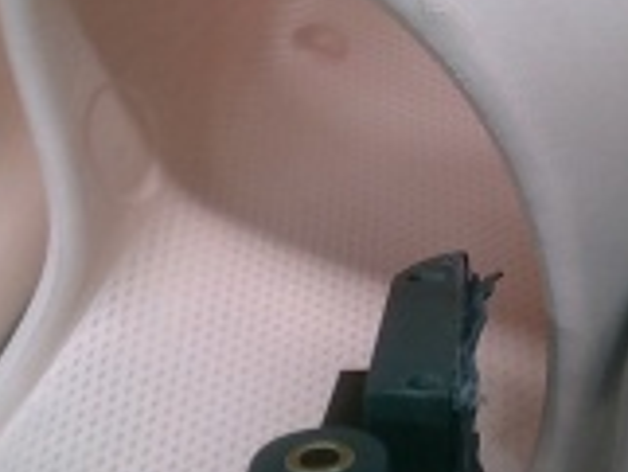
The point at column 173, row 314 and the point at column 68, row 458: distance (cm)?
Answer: 3.3 centimeters
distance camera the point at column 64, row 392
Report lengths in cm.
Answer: 17.4 centimeters
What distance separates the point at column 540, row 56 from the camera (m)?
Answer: 0.089 meters
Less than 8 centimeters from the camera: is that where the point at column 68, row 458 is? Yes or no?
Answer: no
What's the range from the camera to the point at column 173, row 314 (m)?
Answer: 0.177 meters
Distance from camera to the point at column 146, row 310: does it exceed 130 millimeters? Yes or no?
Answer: yes
